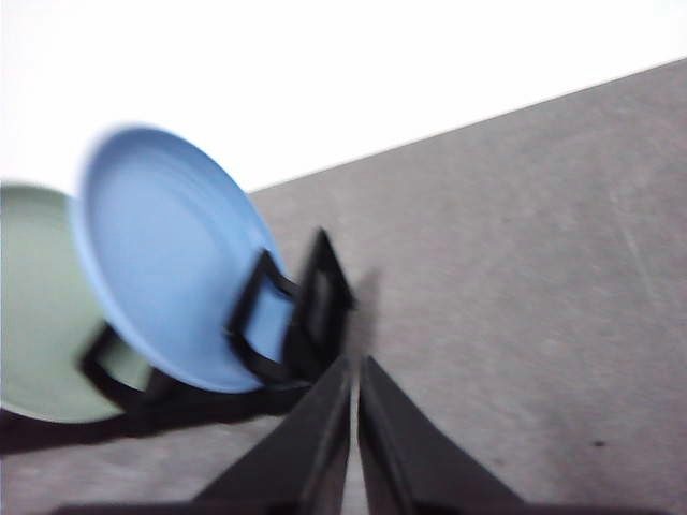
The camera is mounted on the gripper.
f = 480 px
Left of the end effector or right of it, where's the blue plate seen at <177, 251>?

Left.

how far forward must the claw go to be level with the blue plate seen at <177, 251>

~22.5 centimetres.

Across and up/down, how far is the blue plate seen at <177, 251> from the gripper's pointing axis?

12.7 centimetres left, 5.2 centimetres down.

